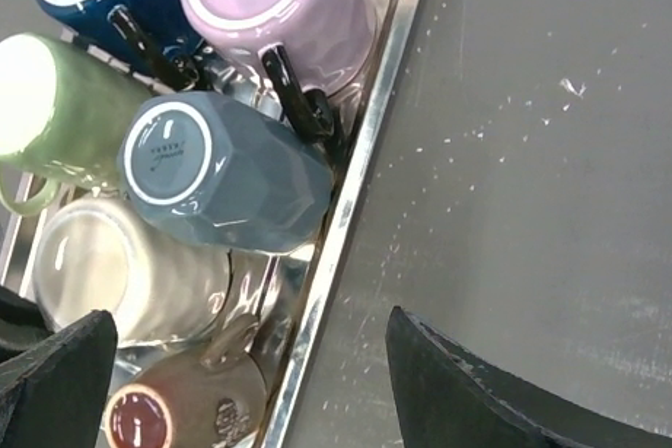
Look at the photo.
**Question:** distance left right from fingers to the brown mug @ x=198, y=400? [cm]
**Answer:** Close to 3 centimetres to the left.

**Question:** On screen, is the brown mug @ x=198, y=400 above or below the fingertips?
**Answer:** In the frame, the brown mug @ x=198, y=400 is below the fingertips.

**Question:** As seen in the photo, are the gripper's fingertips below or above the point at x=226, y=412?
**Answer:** The gripper's fingertips appear above the point at x=226, y=412 in the photo.

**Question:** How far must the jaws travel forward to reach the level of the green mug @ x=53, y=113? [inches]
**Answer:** 7 inches.

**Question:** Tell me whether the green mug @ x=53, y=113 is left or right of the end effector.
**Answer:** That's left.

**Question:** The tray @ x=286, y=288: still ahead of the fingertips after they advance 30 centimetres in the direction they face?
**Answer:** no

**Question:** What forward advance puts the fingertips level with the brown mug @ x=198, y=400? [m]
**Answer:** About 0.05 metres, forward only.

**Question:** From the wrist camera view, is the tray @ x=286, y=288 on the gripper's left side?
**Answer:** no

